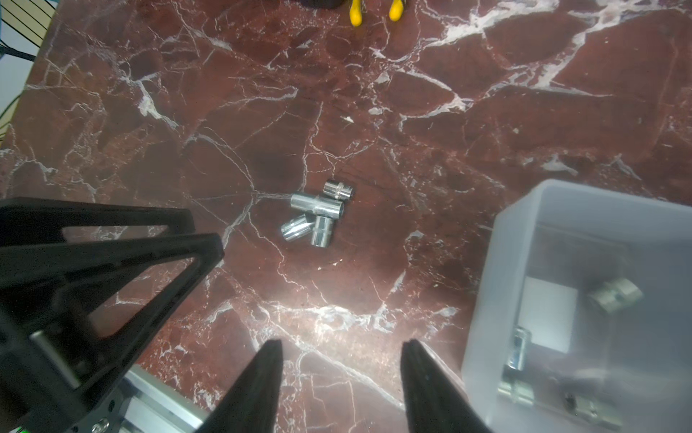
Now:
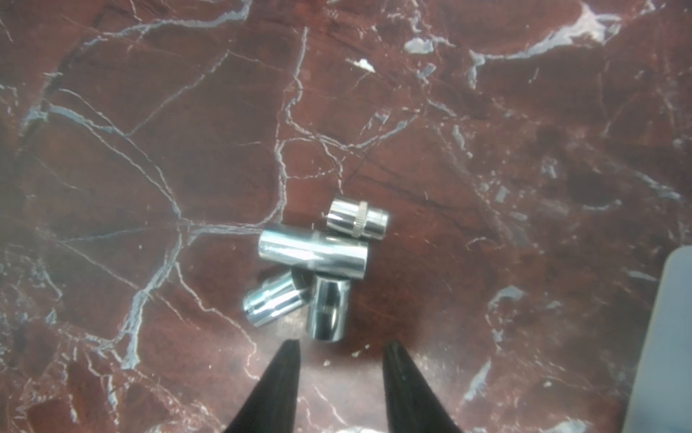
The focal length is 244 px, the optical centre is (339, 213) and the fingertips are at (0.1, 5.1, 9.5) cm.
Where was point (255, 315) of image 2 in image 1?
[286, 233]
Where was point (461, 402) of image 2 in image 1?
[389, 293]
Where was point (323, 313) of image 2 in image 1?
[319, 233]
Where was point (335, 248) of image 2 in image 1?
[326, 202]
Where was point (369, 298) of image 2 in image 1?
[343, 234]
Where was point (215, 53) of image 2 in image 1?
[279, 112]
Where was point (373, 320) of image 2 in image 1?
[345, 246]
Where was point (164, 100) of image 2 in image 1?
[252, 133]
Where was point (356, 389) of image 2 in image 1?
[334, 283]
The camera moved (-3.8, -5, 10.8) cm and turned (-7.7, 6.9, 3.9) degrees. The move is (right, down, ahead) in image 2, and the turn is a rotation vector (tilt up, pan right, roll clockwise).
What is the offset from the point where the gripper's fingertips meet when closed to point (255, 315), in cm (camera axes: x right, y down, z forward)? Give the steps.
Same point in image 1: (286, 233)
Lens distortion: small
Without the rotation = (286, 233) rotated by (7.7, -6.9, -3.9) degrees = (255, 205)
Shift in y = 205 - 315 = -110 px
Pixels from centre = 205 - 213 = -8 px
Depth = (focal length · move down - pixels from centre · move ahead) / shift = (244 · (-5) - (-8) · 10.8) / (-110) = (-1220 - (-86.4)) / (-110) = -1133.6 / (-110) = 10.3 cm
Right of the camera ≈ -3.6 cm
Down from the camera ≈ 4.0 cm
From the fingertips = (right, down, depth) - fingertips = (-3.6, 4.0, 10.3) - (0.1, 5.1, 9.5) = (-3.7, -1.1, 0.8) cm
Between the fingers? maybe
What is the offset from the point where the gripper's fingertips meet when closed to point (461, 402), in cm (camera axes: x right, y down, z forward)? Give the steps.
Same point in image 1: (389, 293)
Lens distortion: small
Without the rotation = (389, 293) rotated by (7.7, -6.9, -3.9) degrees = (362, 255)
Shift in y = 255 - 402 = -147 px
Pixels from centre = 255 - 213 = 42 px
Depth = (focal length · move down - pixels from centre · move ahead) / shift = (244 · (-5) - 42 · 10.8) / (-147) = (-1220 - 453.6) / (-147) = -1673.6 / (-147) = 11.4 cm
Right of the camera ≈ 5.7 cm
Down from the camera ≈ 8.3 cm
From the fingertips = (right, down, depth) - fingertips = (5.7, 8.3, 11.4) - (0.1, 5.1, 9.5) = (5.6, 3.2, 1.9) cm
Between the fingers? no
